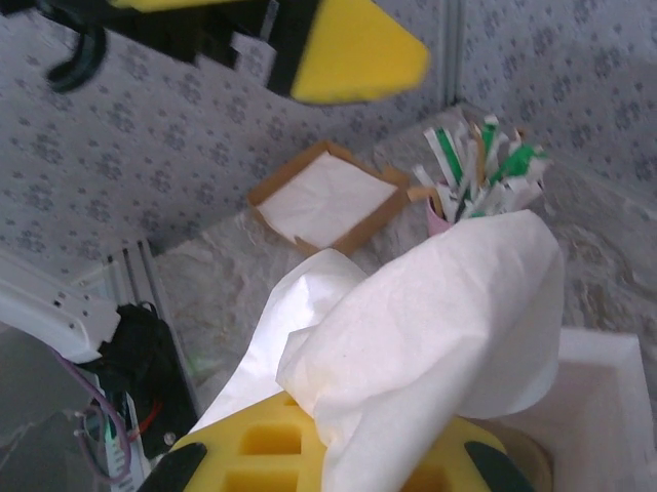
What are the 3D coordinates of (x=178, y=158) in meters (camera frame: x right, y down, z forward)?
(-0.269, -0.156, 0.708)

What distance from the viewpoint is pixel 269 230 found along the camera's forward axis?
2.371ft

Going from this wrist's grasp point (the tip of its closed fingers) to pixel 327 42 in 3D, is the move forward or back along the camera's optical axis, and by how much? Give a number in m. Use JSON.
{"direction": "forward", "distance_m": 0.088}

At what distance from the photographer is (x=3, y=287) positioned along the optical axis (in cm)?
36.6

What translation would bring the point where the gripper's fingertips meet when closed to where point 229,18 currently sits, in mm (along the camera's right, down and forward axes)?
(-45, -134, 79)

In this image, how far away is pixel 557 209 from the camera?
2.086 feet

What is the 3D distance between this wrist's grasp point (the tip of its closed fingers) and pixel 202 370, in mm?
524

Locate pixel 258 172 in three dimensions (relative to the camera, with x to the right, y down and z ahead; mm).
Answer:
(-145, -149, 809)

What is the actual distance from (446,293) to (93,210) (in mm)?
766

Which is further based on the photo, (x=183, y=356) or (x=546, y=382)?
(x=183, y=356)

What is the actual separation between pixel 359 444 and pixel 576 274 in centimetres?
60.6

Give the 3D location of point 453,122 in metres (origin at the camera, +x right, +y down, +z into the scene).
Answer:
(0.259, -0.261, 0.840)

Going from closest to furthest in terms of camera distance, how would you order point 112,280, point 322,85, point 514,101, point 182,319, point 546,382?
1. point 546,382
2. point 322,85
3. point 182,319
4. point 112,280
5. point 514,101

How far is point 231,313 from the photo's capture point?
0.619 metres

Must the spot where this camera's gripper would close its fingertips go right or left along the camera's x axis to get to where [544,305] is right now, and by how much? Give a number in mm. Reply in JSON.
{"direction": "right", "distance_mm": 40}

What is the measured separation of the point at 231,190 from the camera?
2.638 feet

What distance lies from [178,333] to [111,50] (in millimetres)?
422

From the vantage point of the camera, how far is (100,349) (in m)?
0.432

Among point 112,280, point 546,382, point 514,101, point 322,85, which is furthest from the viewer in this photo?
point 514,101

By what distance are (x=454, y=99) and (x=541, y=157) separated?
22.93 inches

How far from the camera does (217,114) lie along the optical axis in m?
0.694

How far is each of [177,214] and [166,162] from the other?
11.5 cm

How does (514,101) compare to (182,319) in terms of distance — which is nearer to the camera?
(182,319)

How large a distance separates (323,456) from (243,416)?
0.020 metres

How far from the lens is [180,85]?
0.636 meters

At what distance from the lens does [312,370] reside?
67mm

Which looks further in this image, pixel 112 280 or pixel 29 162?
pixel 112 280
